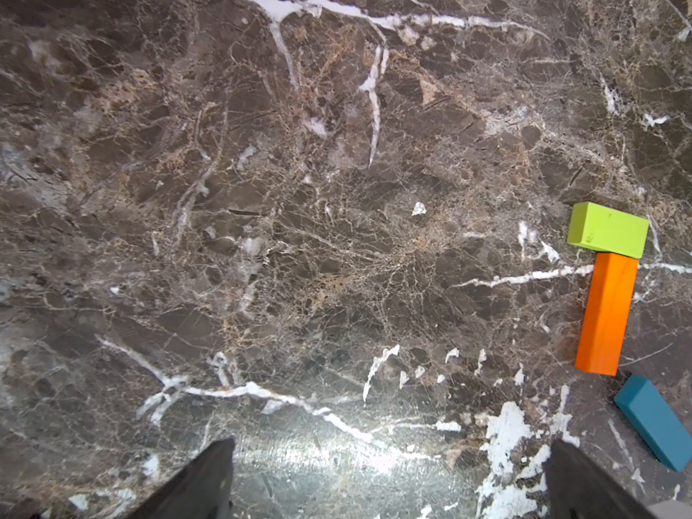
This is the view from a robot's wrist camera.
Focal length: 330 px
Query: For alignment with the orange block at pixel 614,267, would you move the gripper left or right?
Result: right
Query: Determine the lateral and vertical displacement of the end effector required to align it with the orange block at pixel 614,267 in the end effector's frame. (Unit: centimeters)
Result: 17.5 cm to the right / 2.3 cm down
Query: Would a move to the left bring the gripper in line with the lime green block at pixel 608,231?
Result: no
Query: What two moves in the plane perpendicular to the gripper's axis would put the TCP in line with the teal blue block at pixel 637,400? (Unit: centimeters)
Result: 20.3 cm to the right / 12.1 cm down
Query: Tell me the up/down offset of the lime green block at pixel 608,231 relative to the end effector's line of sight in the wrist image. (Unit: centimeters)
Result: 0.2 cm up
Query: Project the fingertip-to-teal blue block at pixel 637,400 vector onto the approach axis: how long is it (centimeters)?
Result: approx. 13.5 cm
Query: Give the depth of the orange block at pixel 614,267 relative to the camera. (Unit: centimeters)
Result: approx. 25.6 cm
